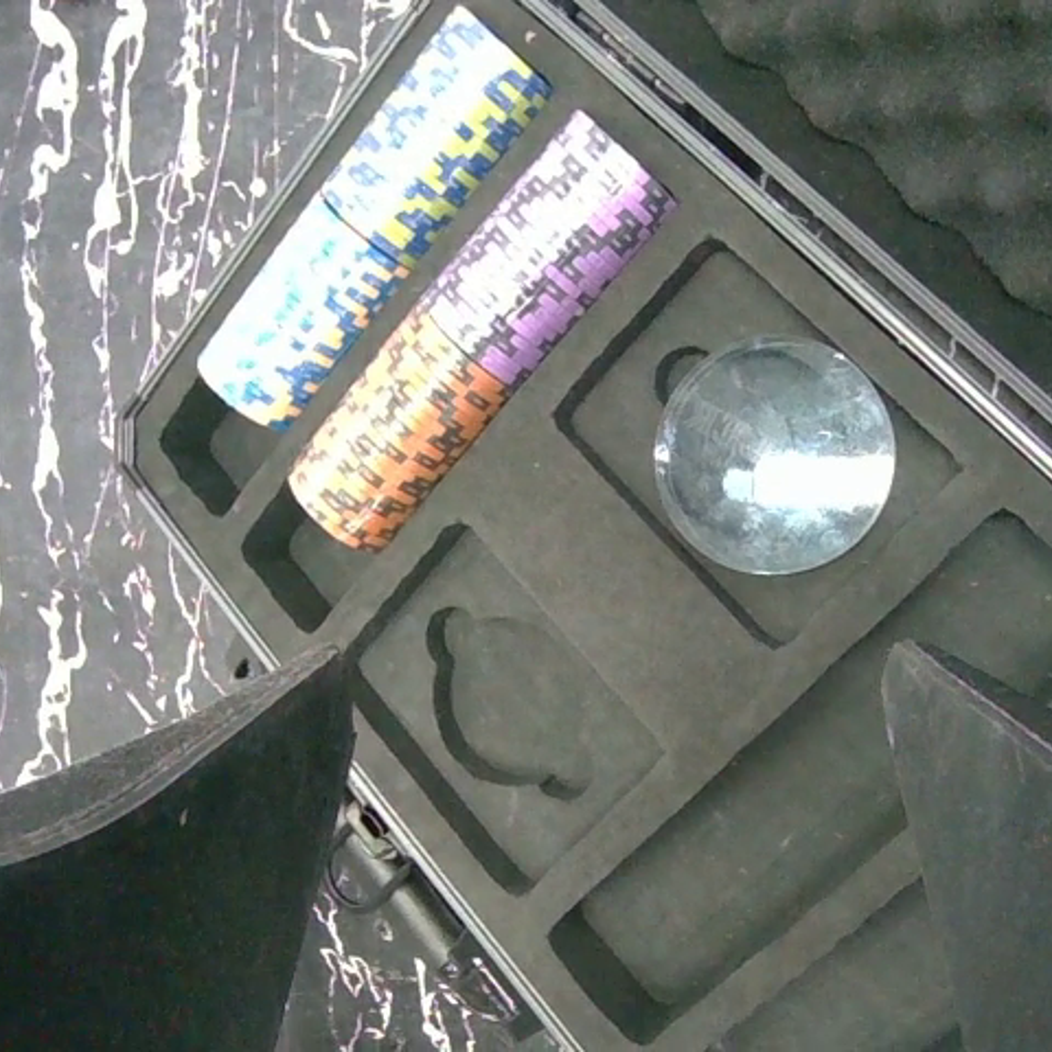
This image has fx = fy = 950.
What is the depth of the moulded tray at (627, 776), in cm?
26.7
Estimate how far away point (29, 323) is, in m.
0.41
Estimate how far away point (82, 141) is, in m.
0.40
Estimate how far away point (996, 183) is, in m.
0.21
